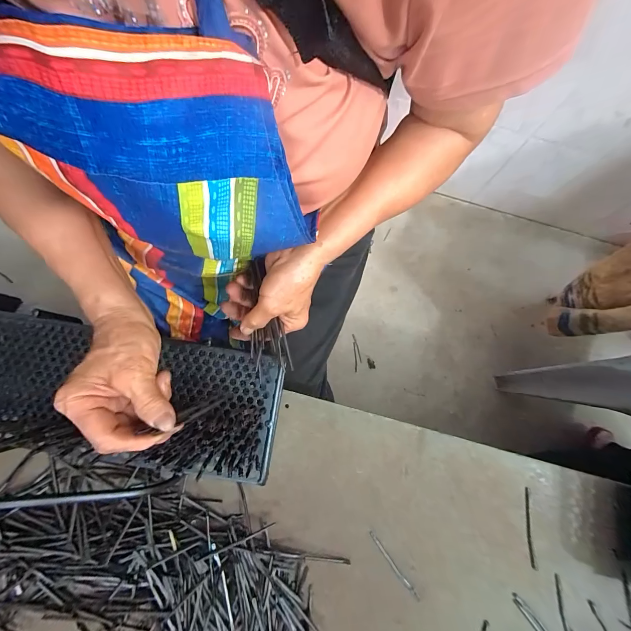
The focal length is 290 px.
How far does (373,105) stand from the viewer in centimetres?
24.0

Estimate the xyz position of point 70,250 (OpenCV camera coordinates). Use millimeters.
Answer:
(-211, -56, 251)

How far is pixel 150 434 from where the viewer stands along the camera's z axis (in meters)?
0.24

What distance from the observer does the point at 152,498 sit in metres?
0.38

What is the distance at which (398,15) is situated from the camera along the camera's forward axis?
156 millimetres

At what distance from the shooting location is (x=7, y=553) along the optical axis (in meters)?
0.35

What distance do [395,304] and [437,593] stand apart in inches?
31.54

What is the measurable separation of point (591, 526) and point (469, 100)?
543 millimetres

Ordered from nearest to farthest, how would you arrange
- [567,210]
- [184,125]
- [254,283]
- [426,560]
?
[184,125] < [254,283] < [426,560] < [567,210]

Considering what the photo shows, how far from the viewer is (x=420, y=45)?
17.4cm

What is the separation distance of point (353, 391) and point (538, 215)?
2.911ft

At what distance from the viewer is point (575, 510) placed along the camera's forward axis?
40.0 cm

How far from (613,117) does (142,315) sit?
3.708 ft

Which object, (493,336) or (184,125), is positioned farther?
(493,336)

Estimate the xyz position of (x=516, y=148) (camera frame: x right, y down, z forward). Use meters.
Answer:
(0.590, -0.488, 0.857)

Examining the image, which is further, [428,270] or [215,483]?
[428,270]

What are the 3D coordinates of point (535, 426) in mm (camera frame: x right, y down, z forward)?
(716, 361, 950)

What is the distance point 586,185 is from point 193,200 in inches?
45.50

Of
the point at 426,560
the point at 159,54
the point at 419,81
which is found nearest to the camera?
the point at 159,54

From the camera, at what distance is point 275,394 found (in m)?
0.34

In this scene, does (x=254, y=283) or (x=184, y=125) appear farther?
(x=254, y=283)

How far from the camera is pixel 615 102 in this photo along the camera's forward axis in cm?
71.3

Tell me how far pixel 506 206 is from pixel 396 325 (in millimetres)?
574
